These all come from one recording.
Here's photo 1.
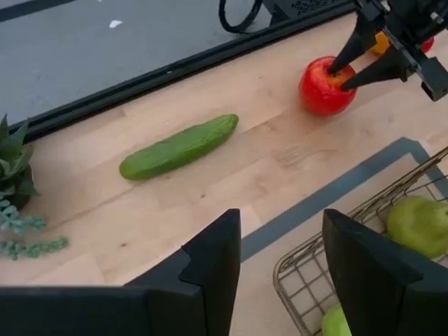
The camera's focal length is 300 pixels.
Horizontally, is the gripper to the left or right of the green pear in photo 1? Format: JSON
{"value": "left"}
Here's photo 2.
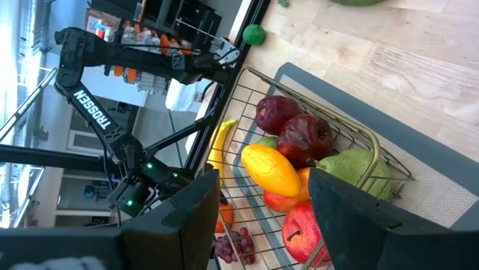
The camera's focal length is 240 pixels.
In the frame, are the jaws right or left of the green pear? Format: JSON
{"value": "left"}
